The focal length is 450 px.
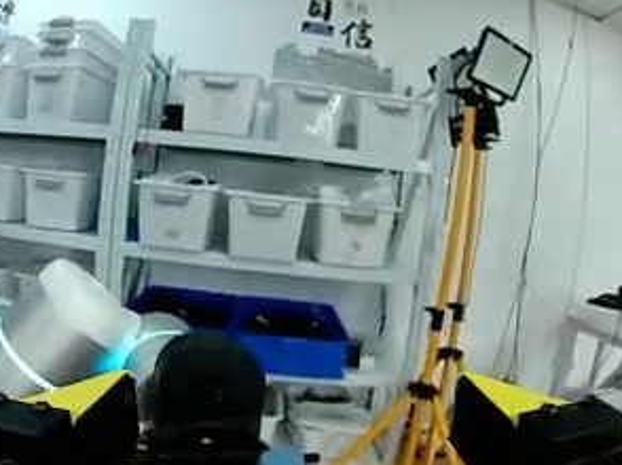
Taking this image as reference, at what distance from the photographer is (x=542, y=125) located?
227.2 centimetres

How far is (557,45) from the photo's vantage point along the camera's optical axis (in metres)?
2.251

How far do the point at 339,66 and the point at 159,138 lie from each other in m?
1.014

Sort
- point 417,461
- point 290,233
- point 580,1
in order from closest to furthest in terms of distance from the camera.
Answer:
point 290,233 → point 417,461 → point 580,1

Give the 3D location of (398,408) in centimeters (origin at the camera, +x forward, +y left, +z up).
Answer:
(154.2, -32.7, -65.4)

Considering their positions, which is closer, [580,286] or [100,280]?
[100,280]

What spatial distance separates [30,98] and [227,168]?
3.005 feet

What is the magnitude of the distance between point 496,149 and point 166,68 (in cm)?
172.1

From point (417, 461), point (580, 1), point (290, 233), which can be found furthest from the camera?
point (580, 1)

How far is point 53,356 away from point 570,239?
8.873ft

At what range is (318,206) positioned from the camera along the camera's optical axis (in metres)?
1.552

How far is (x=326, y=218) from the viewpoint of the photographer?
5.076ft

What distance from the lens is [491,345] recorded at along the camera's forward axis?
7.626ft

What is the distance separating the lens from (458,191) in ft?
4.928

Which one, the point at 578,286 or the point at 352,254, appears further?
the point at 578,286

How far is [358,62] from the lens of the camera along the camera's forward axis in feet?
6.864

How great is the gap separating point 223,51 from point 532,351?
95.08 inches

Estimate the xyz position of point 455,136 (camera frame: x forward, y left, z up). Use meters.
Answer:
(1.729, -0.593, 0.390)

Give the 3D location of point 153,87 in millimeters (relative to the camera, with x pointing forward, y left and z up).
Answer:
(1758, 673, 619)

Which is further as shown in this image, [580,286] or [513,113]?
[580,286]

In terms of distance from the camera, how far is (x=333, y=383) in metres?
1.623

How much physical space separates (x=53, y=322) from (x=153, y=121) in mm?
1579

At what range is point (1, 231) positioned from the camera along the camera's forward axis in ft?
4.819
